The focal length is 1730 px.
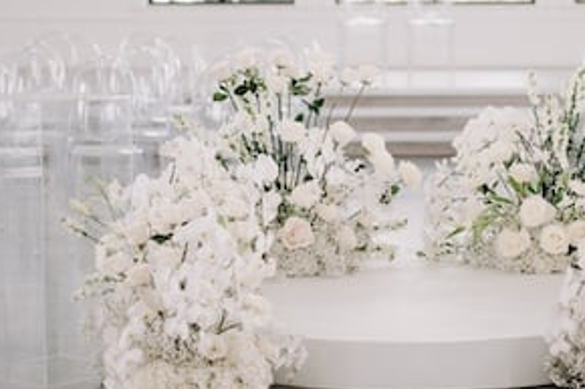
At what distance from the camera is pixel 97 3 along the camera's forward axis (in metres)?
15.1

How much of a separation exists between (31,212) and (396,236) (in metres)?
2.55

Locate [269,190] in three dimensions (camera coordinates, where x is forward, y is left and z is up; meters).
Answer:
(6.57, 0.09, 0.02)

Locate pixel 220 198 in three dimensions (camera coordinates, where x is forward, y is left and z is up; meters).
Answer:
(5.66, 0.23, -0.01)

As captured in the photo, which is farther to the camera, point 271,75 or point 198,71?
point 198,71

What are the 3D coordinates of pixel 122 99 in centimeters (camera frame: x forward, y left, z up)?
(923, 90, 50)

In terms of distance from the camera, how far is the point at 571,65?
14629 millimetres

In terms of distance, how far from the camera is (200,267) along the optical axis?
17.3 ft

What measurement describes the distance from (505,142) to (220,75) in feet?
3.85

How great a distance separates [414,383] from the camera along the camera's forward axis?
5567mm

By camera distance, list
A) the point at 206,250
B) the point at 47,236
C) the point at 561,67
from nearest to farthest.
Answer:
1. the point at 206,250
2. the point at 47,236
3. the point at 561,67

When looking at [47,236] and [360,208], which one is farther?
[47,236]

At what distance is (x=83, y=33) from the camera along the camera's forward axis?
15041mm

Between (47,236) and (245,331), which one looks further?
(47,236)

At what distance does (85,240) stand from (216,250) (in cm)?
365

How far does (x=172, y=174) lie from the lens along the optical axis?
5773mm

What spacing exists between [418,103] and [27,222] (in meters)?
4.07

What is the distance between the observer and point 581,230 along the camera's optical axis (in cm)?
601

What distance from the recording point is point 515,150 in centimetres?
648

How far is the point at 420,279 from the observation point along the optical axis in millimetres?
6510

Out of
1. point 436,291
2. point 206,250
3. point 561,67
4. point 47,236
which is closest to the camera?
point 206,250

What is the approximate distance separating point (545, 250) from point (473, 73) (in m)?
8.32

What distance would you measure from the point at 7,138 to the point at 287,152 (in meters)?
2.68
